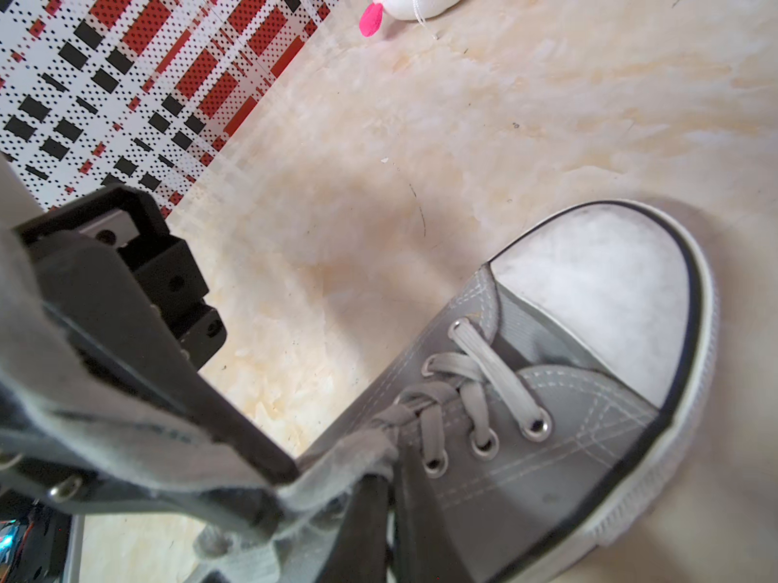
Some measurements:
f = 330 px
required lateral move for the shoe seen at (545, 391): Right.
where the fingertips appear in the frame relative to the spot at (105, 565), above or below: Above.
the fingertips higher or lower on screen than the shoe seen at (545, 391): Lower.
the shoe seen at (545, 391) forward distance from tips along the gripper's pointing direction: 0.016 m.
